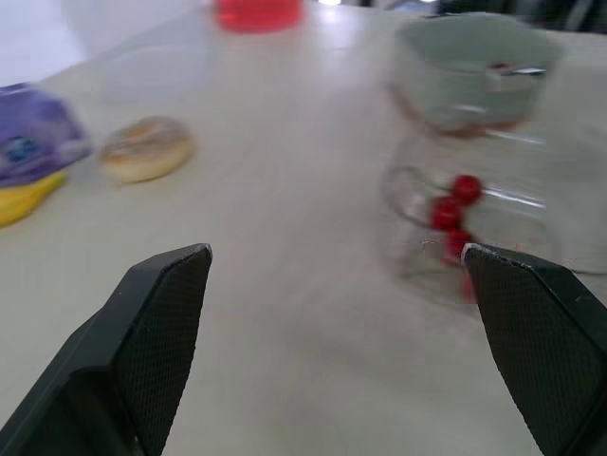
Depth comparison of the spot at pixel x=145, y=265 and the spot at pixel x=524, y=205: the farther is the spot at pixel x=524, y=205.
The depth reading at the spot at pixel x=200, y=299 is 91mm.
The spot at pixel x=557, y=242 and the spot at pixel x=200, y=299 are 298mm apart.
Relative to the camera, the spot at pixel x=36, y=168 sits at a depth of 362mm.
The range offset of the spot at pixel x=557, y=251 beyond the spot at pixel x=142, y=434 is 220mm.
